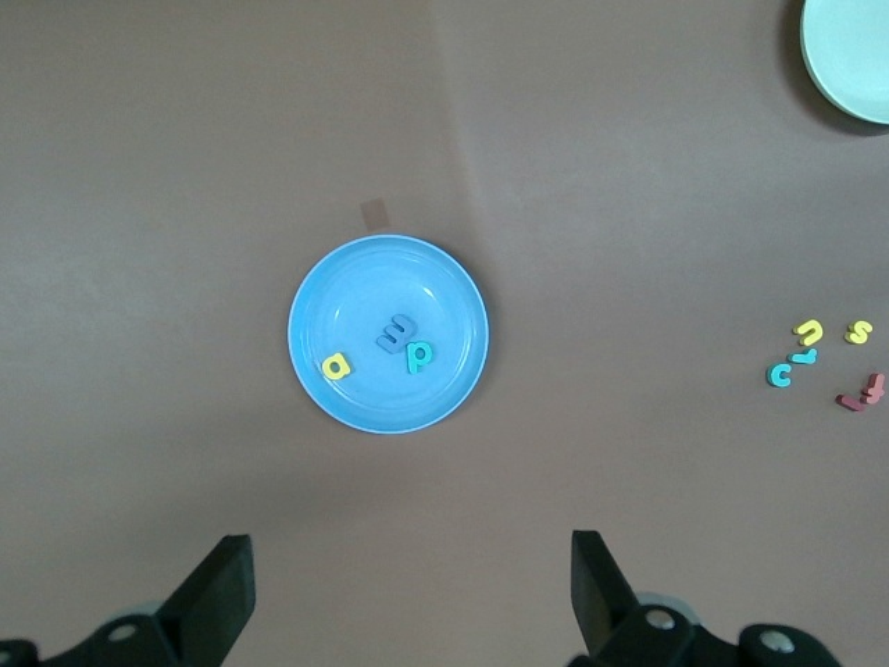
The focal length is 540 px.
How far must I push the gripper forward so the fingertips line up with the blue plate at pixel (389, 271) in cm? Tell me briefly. Approximately 39.1 cm.
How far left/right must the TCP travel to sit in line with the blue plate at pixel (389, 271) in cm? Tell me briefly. 5.0 cm to the left, roughly.
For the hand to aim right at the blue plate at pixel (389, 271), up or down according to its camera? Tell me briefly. Up.
